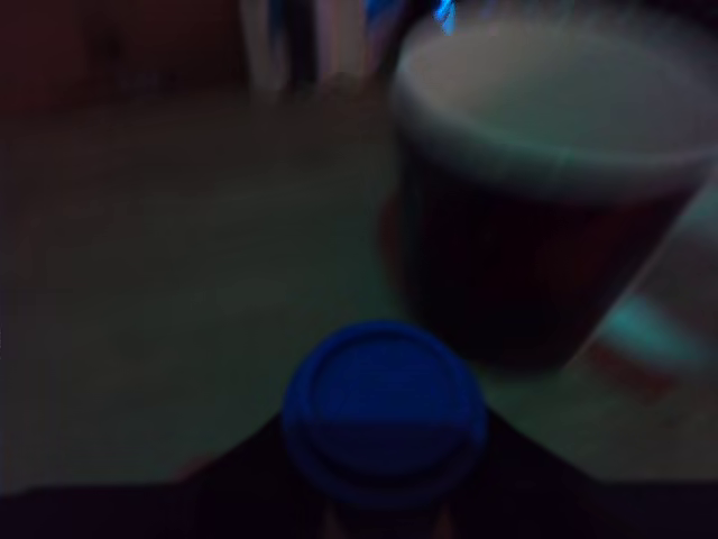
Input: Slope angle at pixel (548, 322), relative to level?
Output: 88°
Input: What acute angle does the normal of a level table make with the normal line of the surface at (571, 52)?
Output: 78°
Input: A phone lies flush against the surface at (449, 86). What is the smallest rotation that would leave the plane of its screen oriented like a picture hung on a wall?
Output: 9°
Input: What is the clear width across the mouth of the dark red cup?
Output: 0.08 meters
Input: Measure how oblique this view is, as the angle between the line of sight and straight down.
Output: 42°
